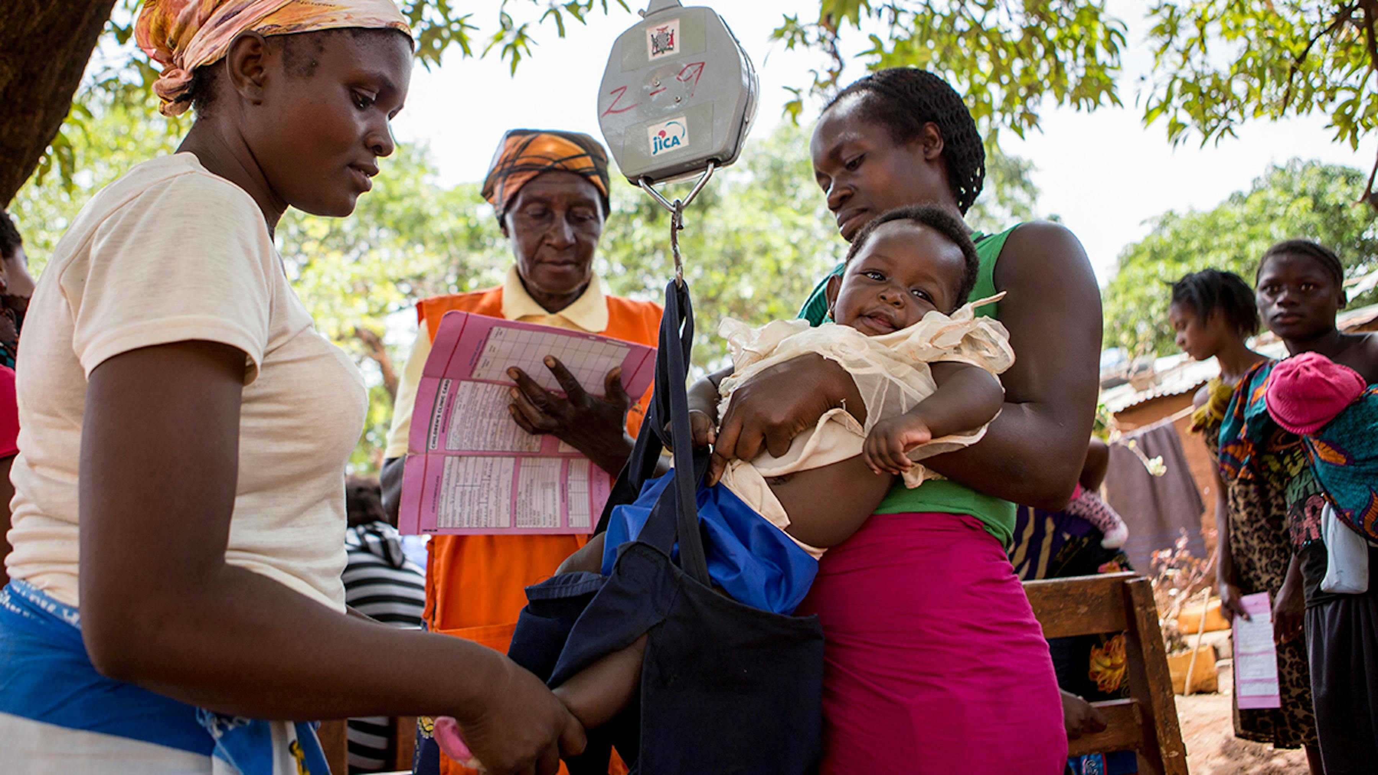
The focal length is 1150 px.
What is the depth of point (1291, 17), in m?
3.108
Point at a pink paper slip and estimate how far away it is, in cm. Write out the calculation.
Location: (487, 439)
Endpoints: (437, 532), (572, 331)
Apparent size = sqrt((572 - 437)^2 + (532 - 331)^2) = 242 px
True size: about 34.4 cm
Distance from the camera = focal length * true size / apparent size = 1150 * 34.4 / 242 = 163.5 cm
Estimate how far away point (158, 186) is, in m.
0.924
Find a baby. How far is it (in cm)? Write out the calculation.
Location: (845, 447)
Endpoints: (576, 716), (973, 248)
Apparent size = sqrt((973 - 576)^2 + (716 - 248)^2) = 614 px
True size: about 62.9 cm
Distance from the camera = focal length * true size / apparent size = 1150 * 62.9 / 614 = 117.8 cm
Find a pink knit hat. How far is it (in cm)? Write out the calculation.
Location: (1311, 392)
Endpoints: (1268, 406), (1362, 377)
Apparent size = sqrt((1362 - 1268)^2 + (406 - 377)^2) = 98 px
True size: about 18.7 cm
Distance from the camera = focal length * true size / apparent size = 1150 * 18.7 / 98 = 219.4 cm
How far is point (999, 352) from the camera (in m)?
1.221
